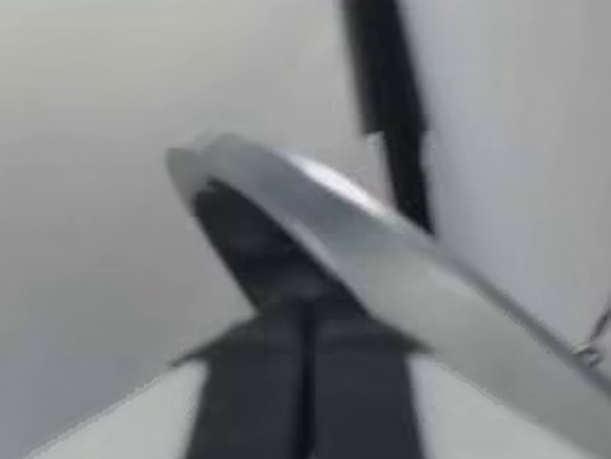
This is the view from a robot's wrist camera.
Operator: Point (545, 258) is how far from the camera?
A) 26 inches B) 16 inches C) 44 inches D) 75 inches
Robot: A
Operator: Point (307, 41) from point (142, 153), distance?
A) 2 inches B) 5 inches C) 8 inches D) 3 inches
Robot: B
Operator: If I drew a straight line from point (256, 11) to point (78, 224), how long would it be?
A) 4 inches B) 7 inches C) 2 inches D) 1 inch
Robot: B
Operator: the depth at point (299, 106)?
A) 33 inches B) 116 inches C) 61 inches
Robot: A
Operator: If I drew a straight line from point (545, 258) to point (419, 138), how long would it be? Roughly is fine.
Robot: 5 inches
